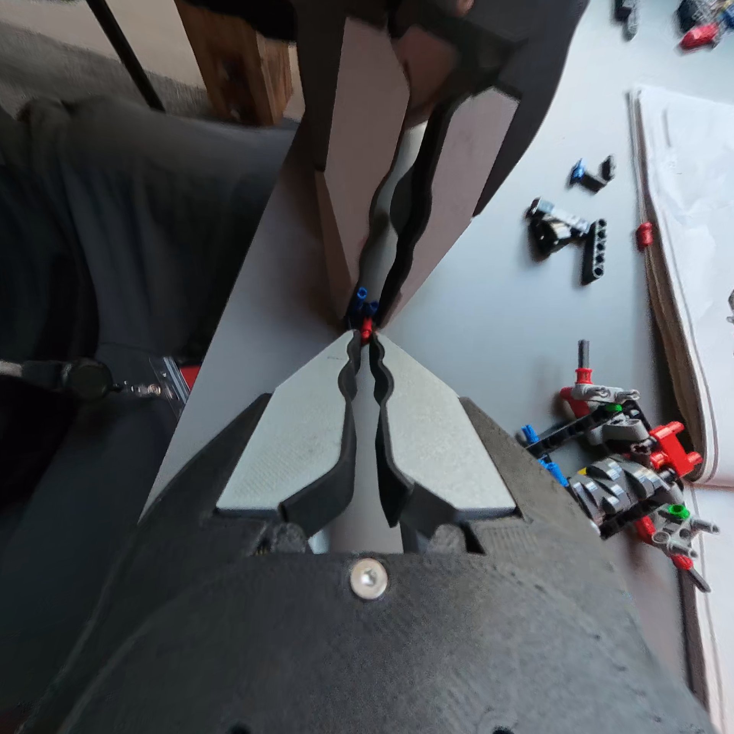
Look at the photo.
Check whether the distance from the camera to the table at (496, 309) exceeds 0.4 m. no
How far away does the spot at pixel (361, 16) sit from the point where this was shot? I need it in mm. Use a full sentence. Looking through the camera, the spot at pixel (361, 16) is about 92 mm away.
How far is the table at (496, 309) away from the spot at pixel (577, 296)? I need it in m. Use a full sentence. The segment joining the table at (496, 309) and the spot at pixel (577, 296) has a length of 0.052 m.
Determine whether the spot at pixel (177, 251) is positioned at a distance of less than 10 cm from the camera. no
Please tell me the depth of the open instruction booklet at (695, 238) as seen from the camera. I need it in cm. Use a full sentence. The range from the camera to the open instruction booklet at (695, 238) is 19.1 cm.
